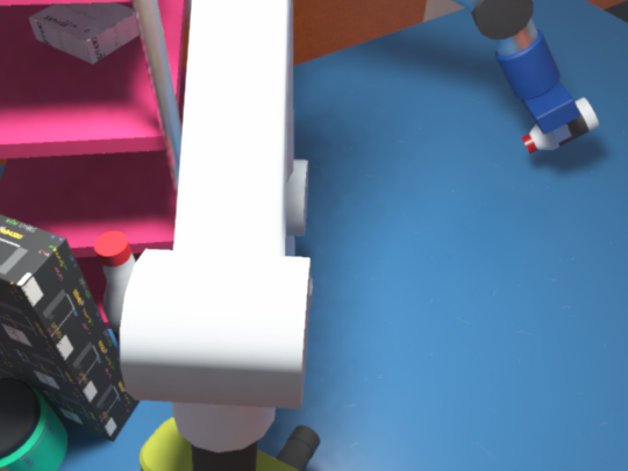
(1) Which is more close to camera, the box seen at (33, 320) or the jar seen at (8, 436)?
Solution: Should be the box.
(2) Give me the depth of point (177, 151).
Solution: Point (177, 151) sits about 21.5in away.
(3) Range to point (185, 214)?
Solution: 13.0in.
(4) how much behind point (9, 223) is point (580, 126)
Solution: That's about 14.9in.
